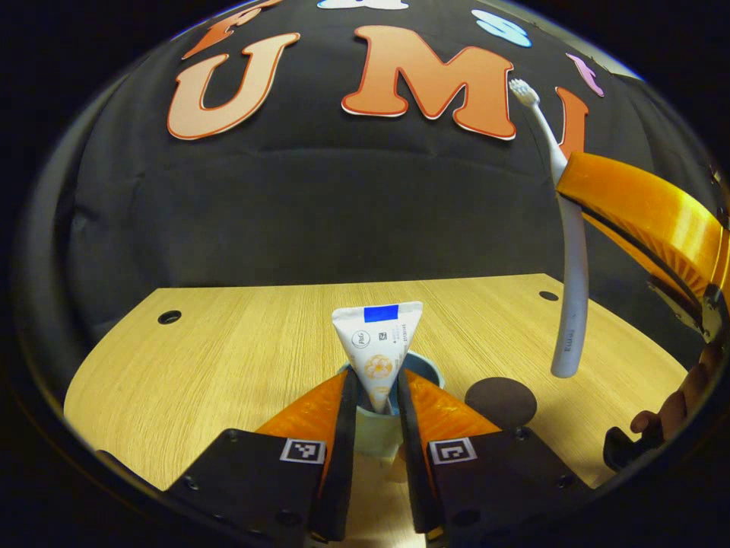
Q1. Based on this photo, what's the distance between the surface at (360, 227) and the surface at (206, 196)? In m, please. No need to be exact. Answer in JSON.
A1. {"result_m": 0.33}

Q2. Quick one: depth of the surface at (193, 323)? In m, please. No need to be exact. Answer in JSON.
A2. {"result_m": 0.34}

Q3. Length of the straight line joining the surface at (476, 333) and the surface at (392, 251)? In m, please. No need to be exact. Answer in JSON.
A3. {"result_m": 0.26}

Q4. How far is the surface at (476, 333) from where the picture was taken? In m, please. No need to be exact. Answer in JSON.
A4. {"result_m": 0.34}

